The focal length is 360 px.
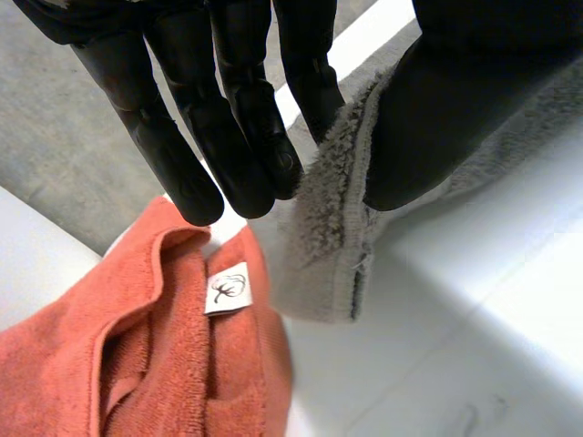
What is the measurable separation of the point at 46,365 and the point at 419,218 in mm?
283

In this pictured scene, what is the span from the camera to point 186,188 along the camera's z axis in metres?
0.117

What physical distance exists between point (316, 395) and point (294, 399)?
0.043ft

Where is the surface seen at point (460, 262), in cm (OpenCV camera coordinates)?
(8.1, 2.0, 17.1)

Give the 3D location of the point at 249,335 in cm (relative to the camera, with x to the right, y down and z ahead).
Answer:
(-2.7, 7.1, 22.2)

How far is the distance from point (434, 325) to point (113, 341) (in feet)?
0.652

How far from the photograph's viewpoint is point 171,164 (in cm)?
11.7

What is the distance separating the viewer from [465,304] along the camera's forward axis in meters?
0.157

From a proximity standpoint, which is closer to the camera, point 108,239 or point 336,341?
point 336,341

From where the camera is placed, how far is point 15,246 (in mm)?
459

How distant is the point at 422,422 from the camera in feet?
0.447

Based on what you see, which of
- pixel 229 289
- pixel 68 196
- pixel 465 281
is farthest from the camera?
pixel 68 196

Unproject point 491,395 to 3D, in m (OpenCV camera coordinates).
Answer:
(0.073, 0.064, 0.130)

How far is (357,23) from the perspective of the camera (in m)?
0.613

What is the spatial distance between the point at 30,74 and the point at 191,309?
0.484 metres

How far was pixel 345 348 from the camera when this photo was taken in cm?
17.7

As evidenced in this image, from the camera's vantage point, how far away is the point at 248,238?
302mm

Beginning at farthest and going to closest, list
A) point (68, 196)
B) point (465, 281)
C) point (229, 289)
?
1. point (68, 196)
2. point (229, 289)
3. point (465, 281)

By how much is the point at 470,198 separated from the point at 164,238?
8.22 inches

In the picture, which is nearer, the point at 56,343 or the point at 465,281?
the point at 465,281

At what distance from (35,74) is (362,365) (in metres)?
0.591

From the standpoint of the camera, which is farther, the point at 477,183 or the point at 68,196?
the point at 68,196

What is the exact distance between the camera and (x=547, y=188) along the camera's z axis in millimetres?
172
